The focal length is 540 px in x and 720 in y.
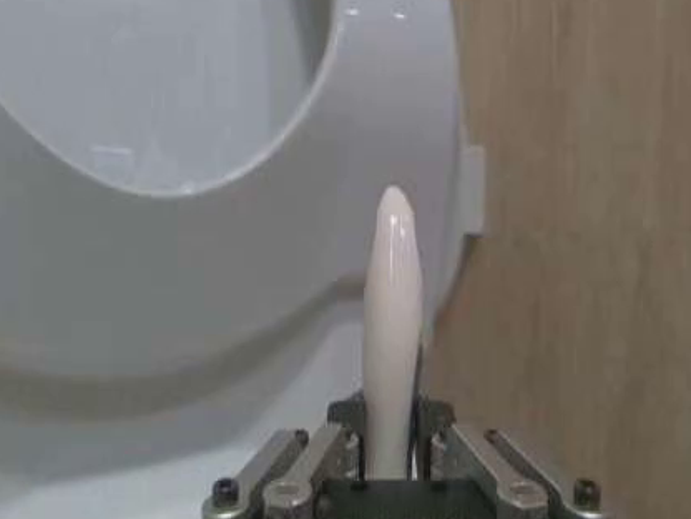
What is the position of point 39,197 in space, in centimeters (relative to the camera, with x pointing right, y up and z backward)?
(-12.2, 1.9, -22.1)

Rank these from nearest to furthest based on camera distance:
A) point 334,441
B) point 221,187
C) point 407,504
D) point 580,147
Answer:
point 407,504 → point 334,441 → point 221,187 → point 580,147

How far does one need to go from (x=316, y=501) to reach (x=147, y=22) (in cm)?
27.1

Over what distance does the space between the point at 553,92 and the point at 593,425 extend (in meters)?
0.312

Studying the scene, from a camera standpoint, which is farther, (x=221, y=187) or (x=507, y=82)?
(x=507, y=82)

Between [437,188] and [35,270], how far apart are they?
21.1 centimetres

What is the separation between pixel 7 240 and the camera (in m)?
0.216

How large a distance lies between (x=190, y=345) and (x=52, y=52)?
137mm

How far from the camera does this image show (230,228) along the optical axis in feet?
0.863

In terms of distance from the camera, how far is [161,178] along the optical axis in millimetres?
314

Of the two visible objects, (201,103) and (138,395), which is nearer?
(138,395)

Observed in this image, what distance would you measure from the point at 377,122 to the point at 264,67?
101 mm

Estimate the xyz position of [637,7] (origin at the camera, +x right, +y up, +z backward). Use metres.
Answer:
(0.327, 0.212, -0.590)

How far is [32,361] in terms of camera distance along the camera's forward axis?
0.240m

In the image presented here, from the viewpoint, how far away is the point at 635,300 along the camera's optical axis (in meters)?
0.595

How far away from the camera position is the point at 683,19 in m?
0.548

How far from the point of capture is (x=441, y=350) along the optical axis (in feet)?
2.751

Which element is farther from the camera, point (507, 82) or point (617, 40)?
point (507, 82)

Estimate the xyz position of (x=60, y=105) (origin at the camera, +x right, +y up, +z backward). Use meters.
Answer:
(-0.148, 0.060, -0.287)

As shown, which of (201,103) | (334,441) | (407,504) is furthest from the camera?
(201,103)

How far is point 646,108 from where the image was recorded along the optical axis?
582 mm

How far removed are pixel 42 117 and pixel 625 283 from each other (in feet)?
1.893

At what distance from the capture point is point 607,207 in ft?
2.039
